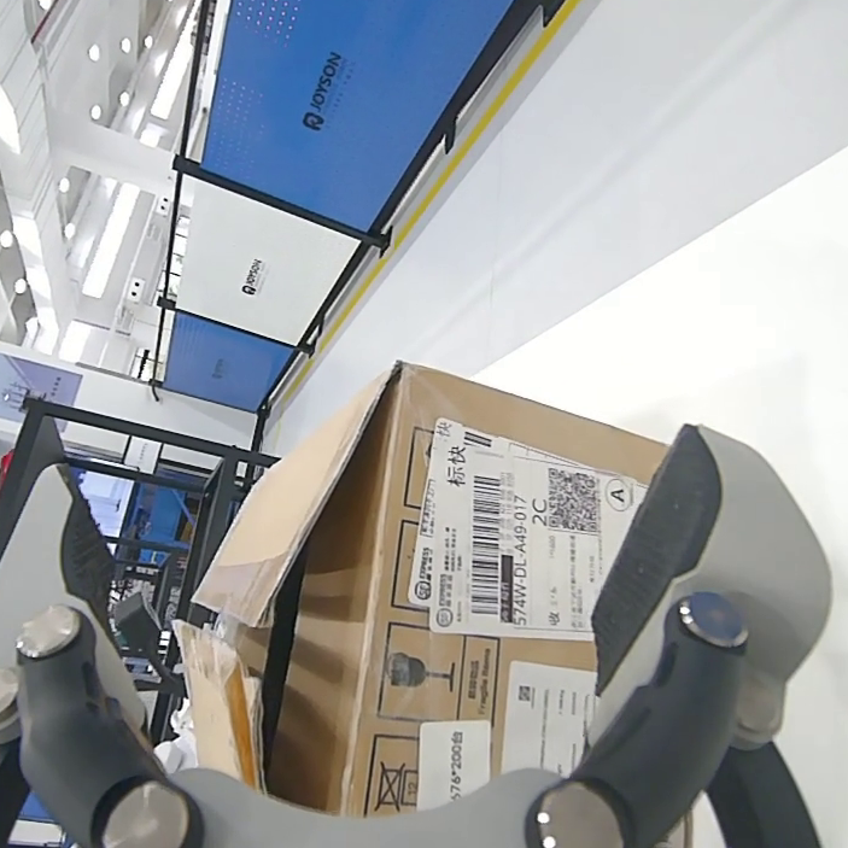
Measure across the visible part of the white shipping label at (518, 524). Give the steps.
Physical size ≈ 7.7 cm
Edges: (484, 635), (541, 453)
Size in pixels = √((541 − 484)² + (635 − 453)²) = 191 px
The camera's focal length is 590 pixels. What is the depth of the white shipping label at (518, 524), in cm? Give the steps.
Depth = focal length × physical size / size in pixels = 590 × 7.7 / 191 = 23.8 cm
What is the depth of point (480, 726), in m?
0.216
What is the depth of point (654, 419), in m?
0.322
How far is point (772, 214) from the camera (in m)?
0.283
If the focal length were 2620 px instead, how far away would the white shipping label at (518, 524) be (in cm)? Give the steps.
Depth = focal length × physical size / size in pixels = 2620 × 7.7 / 191 = 105.6 cm
